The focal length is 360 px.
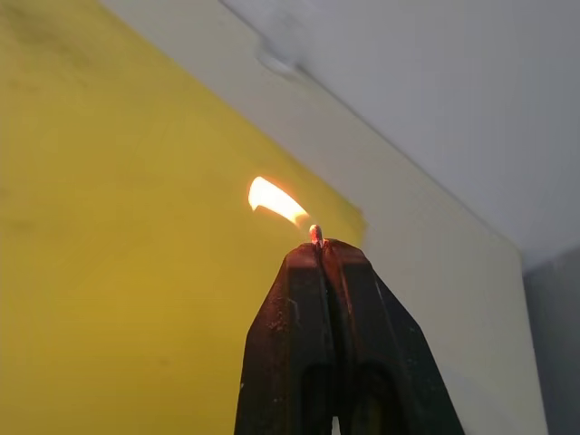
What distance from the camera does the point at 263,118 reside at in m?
0.42

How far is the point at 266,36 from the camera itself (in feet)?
1.71

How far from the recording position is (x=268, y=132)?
0.41 meters

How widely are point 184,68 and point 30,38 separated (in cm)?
14.7

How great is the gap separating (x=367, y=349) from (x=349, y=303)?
10 mm

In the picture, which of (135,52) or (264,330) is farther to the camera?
(135,52)

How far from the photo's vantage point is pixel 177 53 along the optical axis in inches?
16.17

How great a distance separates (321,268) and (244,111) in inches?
14.28

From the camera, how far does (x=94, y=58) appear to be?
31.9 cm

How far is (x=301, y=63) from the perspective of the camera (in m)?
0.56

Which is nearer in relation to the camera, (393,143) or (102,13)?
(102,13)

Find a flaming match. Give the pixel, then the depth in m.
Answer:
(315,232), 0.108 m

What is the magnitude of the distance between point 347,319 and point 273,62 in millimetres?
521

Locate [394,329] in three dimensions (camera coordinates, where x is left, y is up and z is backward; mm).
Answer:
(-20, -21, -65)

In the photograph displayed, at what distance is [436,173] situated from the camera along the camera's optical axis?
60.3 centimetres

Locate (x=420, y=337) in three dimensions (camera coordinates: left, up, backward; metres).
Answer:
(-0.025, -0.023, -0.066)

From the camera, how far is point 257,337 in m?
0.07

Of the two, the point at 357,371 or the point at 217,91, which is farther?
the point at 217,91
